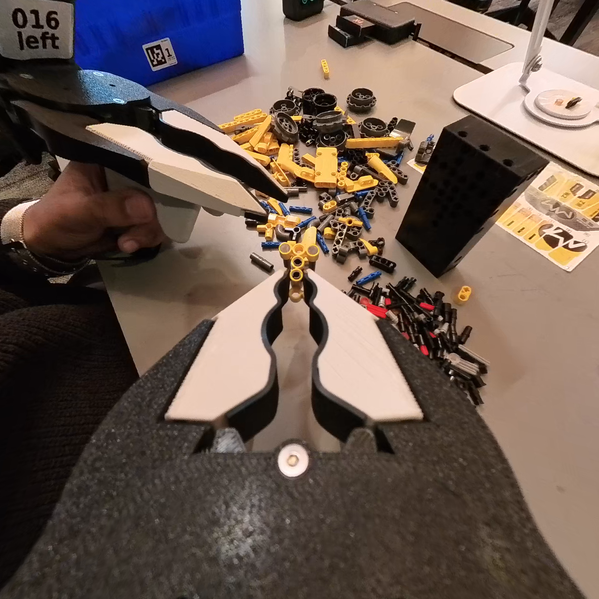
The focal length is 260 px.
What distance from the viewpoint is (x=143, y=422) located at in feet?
0.208

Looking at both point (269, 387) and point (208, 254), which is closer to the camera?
point (269, 387)

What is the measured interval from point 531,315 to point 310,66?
1.539 ft

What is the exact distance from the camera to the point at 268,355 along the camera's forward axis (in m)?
0.082

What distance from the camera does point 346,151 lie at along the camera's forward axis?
0.297 m

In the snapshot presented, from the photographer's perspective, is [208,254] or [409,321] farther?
[208,254]

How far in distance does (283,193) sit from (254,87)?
335mm

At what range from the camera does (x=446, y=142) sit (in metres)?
0.163

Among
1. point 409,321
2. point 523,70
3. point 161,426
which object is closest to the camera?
point 161,426

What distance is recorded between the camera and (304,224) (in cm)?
25.6

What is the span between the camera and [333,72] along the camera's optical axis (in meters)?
0.399

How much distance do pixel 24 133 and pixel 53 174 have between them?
657 mm

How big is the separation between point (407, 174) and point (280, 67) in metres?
0.300

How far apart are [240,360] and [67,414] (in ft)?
0.580

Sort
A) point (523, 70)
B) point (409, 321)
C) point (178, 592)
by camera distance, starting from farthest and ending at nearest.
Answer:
point (523, 70) → point (409, 321) → point (178, 592)

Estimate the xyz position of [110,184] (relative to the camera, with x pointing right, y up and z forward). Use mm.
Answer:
(-122, 75, 167)

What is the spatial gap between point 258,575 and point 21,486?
0.623ft

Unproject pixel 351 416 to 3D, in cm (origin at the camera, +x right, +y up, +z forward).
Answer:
(1.3, -3.0, 6.7)

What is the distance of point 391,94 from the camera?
366mm

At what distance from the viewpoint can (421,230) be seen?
0.218 meters

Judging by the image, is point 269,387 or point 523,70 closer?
point 269,387

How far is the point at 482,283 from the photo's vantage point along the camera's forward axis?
8.92 inches

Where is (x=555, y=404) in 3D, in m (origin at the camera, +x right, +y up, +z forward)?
(0.180, -0.073, 0.182)
